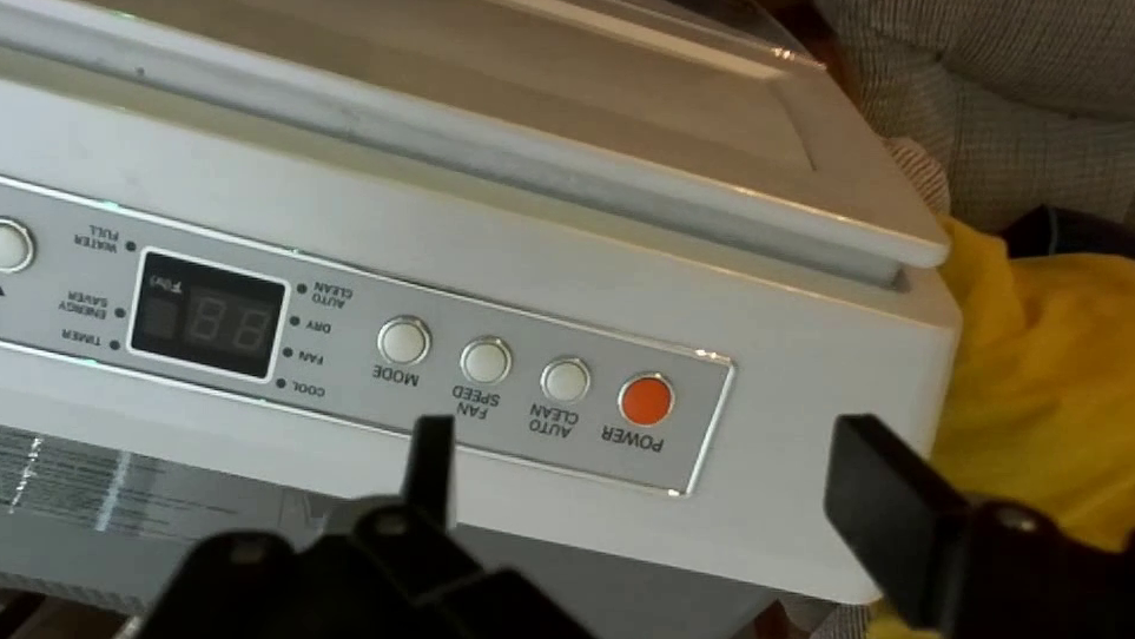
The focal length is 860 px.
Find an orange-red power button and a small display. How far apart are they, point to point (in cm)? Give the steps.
Orange-red power button: pixel (648, 389), depth ~ 26.8 cm
Small display: pixel (208, 307), depth ~ 25.2 cm
Gap in the image plane ~ 13.4 cm
Depth gap = 26.8 - 25.2 = 1.6 cm
Distance = sqrt(gap in the image plane**2 + depth gap**2) = sqrt(13.4**2 + 1.6**2) = 13.5 cm
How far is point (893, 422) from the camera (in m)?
0.281
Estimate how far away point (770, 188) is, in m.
0.263
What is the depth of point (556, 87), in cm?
28.0
